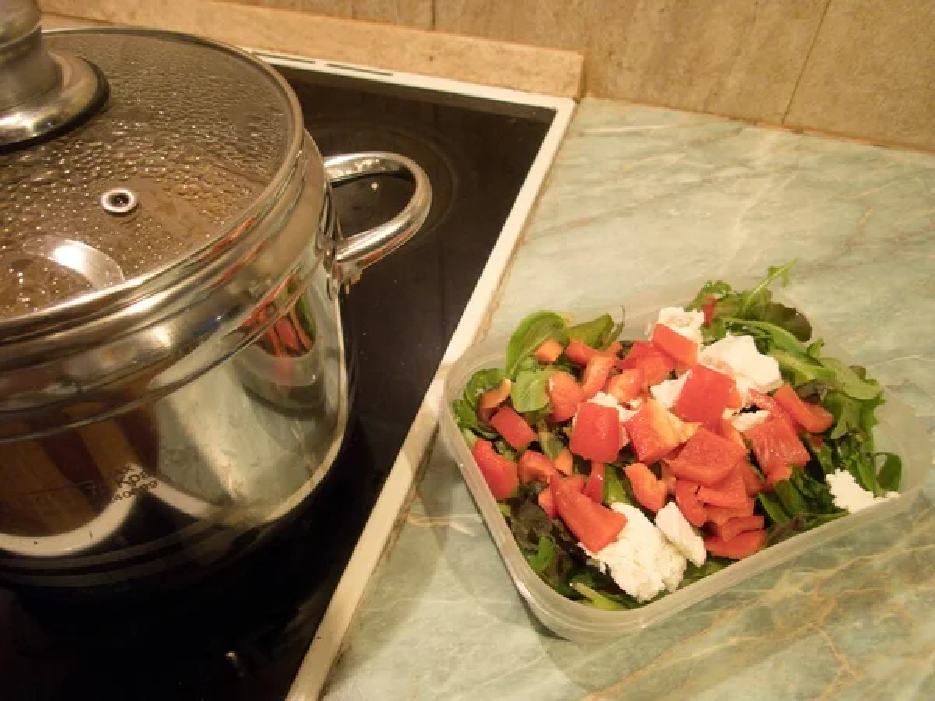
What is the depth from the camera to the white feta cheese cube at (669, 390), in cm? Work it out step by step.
Edges: (650, 392), (689, 373)
Real span across the line of sight: about 3.6 cm
Span in pixels = sqrt((689 - 650)^2 + (392 - 373)^2) = 43 px
Focal length: about 710 px
Distance from the camera = focal length * real span / span in pixels = 710 * 3.6 / 43 = 59.4 cm
